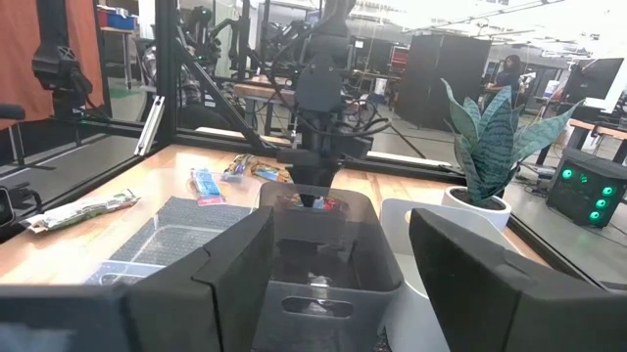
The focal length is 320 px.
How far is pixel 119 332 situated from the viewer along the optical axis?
3.4 cm

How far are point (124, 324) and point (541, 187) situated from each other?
4.384 meters

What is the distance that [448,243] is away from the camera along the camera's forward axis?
8.3 cm

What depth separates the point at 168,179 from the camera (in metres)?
0.558

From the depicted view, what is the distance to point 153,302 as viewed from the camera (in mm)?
40

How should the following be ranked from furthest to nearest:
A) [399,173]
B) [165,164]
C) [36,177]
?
[399,173], [165,164], [36,177]

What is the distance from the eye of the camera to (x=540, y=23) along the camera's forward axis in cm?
371.1

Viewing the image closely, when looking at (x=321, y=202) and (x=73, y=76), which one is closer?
(x=321, y=202)

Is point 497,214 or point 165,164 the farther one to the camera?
point 165,164

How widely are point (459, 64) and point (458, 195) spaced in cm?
409.2

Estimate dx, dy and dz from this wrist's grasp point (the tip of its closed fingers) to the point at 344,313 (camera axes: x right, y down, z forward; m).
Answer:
(0.012, 0.087, 0.133)

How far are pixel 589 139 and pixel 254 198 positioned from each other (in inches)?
157.68

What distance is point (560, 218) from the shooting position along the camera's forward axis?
2.917 metres

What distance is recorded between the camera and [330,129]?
43.5 centimetres

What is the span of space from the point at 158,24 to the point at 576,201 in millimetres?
3600

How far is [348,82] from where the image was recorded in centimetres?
44.6

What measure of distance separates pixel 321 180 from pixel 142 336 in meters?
0.424

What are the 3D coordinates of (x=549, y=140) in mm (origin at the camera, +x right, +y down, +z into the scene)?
(319, -49, 426)

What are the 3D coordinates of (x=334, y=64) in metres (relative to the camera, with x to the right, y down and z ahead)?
(0.026, -0.150, 0.420)

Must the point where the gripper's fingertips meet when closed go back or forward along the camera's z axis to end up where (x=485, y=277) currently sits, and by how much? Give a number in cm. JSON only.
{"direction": "back", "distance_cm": 4.1}

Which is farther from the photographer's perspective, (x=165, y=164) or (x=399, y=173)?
(x=399, y=173)

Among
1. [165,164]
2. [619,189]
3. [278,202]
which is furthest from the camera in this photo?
[619,189]

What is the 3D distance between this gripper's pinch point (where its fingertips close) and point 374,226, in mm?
256

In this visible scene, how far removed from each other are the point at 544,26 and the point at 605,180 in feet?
6.943

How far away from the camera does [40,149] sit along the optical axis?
188.0cm

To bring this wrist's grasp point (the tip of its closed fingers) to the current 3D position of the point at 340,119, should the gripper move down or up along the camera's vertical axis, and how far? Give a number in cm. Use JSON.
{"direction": "up", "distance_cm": 9.7}

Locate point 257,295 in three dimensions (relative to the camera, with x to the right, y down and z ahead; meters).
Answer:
(-0.017, 0.034, 0.090)
